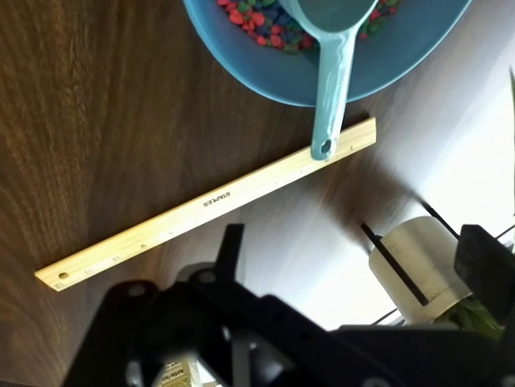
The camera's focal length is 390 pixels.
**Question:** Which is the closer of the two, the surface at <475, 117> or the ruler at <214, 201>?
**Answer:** The ruler at <214, 201>

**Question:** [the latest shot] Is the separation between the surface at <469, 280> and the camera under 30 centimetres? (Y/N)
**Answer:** Y

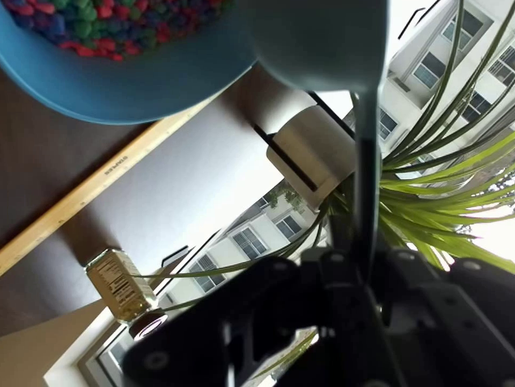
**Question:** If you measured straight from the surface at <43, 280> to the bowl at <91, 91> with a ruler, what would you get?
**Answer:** Roughly 31.7 centimetres

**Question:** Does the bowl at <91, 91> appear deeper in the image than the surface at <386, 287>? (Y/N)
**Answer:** Y

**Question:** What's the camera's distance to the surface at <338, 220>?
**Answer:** Roughly 15.3 centimetres

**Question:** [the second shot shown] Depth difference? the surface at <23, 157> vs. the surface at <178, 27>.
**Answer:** Roughly 4.8 centimetres

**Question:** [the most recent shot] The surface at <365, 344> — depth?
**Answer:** Roughly 7.9 centimetres

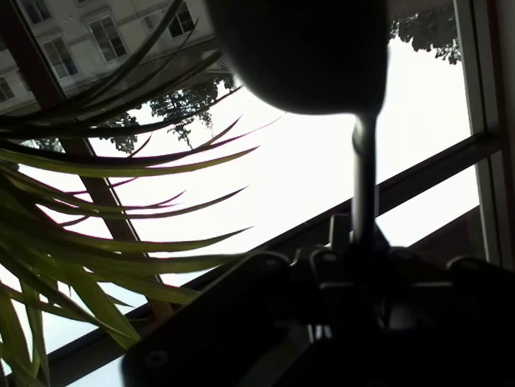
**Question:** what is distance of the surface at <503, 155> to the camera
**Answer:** Roughly 118.4 centimetres

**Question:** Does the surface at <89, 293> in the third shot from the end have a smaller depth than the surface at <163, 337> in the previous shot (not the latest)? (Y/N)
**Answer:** N

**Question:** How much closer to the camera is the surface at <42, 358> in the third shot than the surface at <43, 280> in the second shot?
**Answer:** 14.7 centimetres

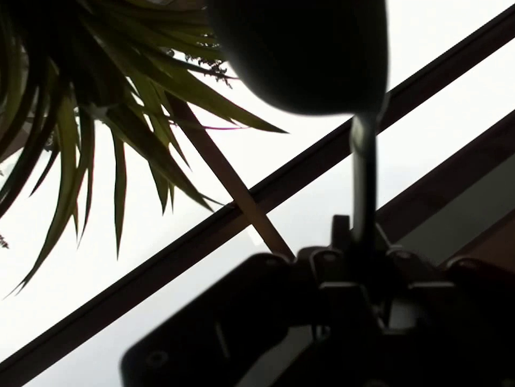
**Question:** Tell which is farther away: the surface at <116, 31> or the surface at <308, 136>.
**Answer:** The surface at <308, 136>

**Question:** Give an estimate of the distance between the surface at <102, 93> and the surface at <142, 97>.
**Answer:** Roughly 3.6 centimetres

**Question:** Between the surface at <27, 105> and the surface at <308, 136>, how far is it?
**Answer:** Roughly 88.3 centimetres

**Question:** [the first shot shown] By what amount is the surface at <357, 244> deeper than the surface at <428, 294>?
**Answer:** Roughly 10.2 centimetres

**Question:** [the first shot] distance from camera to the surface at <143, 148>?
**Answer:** Roughly 28.8 centimetres

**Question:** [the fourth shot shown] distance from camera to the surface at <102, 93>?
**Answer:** Roughly 29.1 centimetres

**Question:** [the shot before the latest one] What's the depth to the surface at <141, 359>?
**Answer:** Roughly 8.4 centimetres

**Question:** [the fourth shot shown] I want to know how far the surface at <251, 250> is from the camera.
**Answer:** Roughly 119.1 centimetres

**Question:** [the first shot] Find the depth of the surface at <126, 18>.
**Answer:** Roughly 22.9 centimetres

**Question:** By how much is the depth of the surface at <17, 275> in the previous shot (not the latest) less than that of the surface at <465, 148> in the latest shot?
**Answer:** 212.7 centimetres

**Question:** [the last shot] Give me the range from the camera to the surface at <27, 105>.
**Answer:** Roughly 30.3 centimetres

